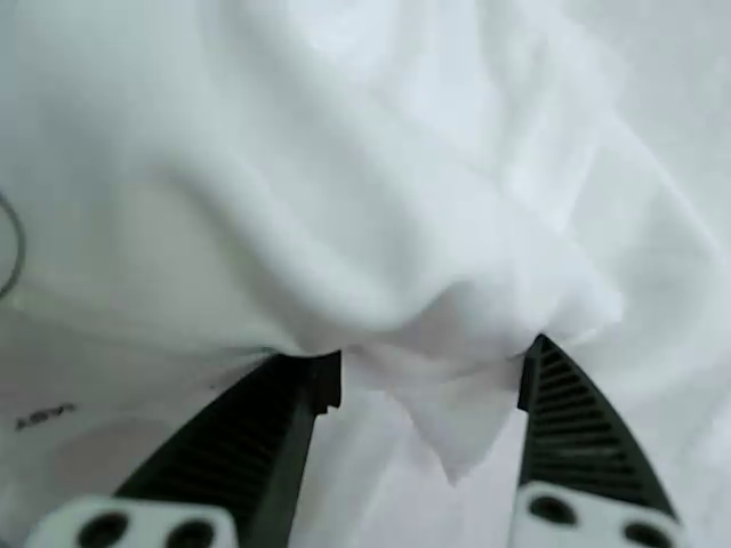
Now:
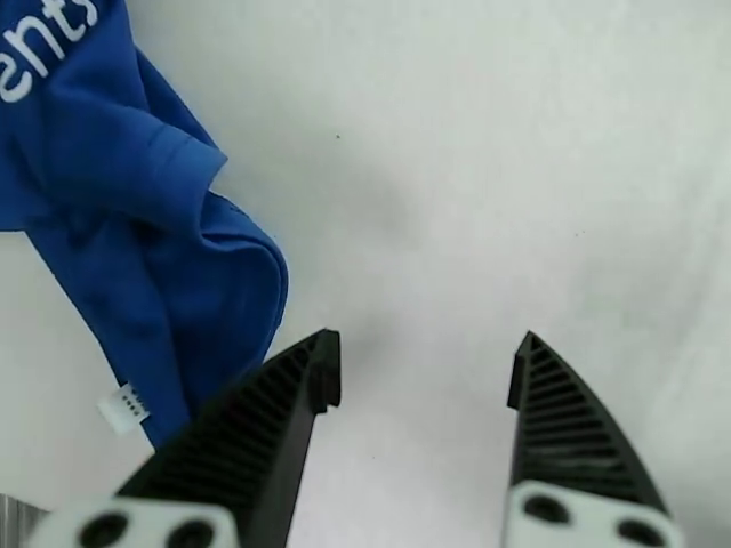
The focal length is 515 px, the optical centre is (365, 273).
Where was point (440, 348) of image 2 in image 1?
out of view
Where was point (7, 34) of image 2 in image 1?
out of view
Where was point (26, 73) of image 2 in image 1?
out of view
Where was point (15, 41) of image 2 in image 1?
out of view
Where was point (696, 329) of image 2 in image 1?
out of view
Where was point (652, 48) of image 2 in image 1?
hidden
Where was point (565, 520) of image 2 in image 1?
on the gripper
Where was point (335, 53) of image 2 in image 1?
hidden
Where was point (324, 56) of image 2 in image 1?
hidden
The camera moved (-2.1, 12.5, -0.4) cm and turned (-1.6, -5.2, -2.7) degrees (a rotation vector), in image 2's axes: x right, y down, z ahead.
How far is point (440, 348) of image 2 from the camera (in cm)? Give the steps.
In image 1: out of view, so can't triangulate
Depth by eye: about 17.4 cm
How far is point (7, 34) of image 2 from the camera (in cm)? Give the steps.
In image 1: out of view, so can't triangulate
Depth by eye: about 13.5 cm
